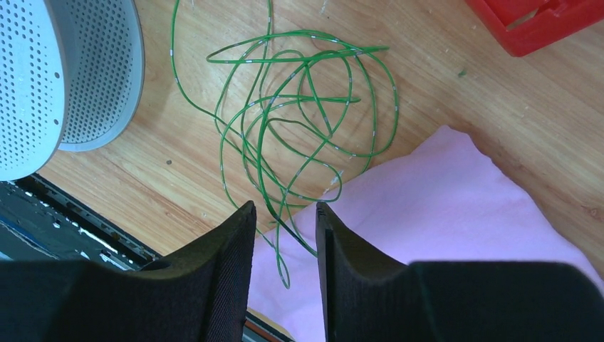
what depth is the surface at (533, 242) at
A rough figure will do.
Its depth is about 0.18m.
Of the surface at (71, 181) and the surface at (39, 255), which lies nearer to the camera?
That would be the surface at (71, 181).
Where along the depth axis is the surface at (527, 110), counting from the camera? A rough figure will do.
0.18m from the camera.
